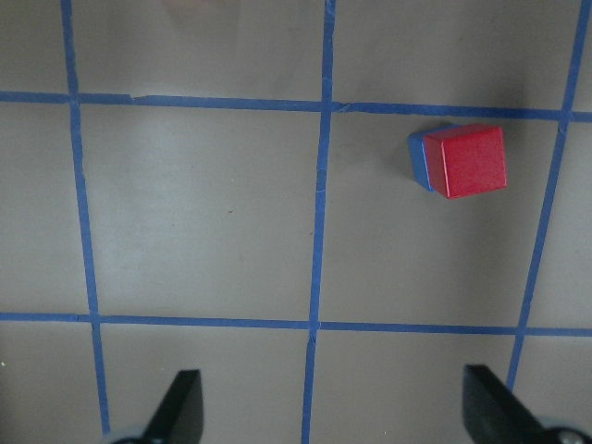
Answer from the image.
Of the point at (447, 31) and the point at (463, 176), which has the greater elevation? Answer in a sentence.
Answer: It's the point at (463, 176).
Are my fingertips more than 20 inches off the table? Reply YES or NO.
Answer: NO.
